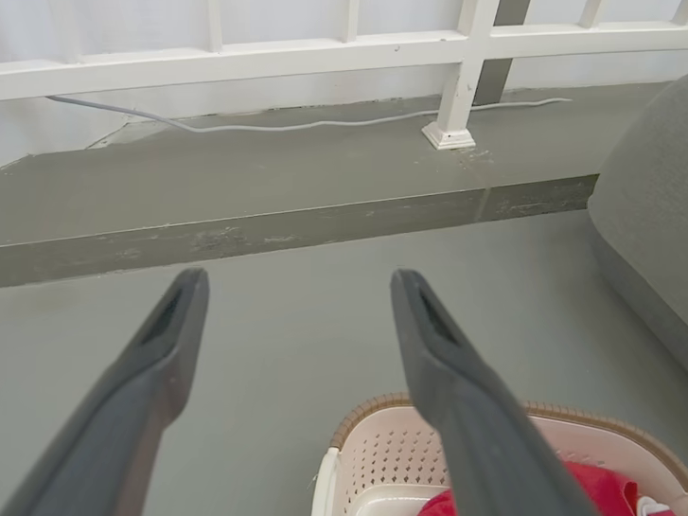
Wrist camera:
Say whether the surface at [194, 496] is located less than 100cm from the camera that shot this. Yes
Along the viewing direction, how far away is the surface at [554, 255]? No need to be exact. Use a full sentence. Along the camera's viewing axis, the surface at [554, 255] is 76cm out.
Okay, the surface at [592, 402] versus the surface at [416, 1]: which one's closer to the camera? Use a full sentence. Of the surface at [592, 402] and the surface at [416, 1], the lower depth value goes to the surface at [592, 402].
Please tell me the depth of the surface at [270, 34] as seen from the camera. No need to be exact. Use a full sentence. In camera coordinates, the surface at [270, 34] has a depth of 84cm.
camera to the surface at [444, 419] distance pls
No need to be exact. Use a full sentence. The surface at [444, 419] is at a depth of 8cm.
Give me the depth of the surface at [263, 422]. No need to be exact. Use a full sentence. The image puts the surface at [263, 422] at a depth of 52cm.
Taking depth into account, what's the distance between the surface at [444, 419] and the surface at [416, 1]? No need to be exact. Use a full sentence. As the crow flies, the surface at [444, 419] to the surface at [416, 1] is 95cm.
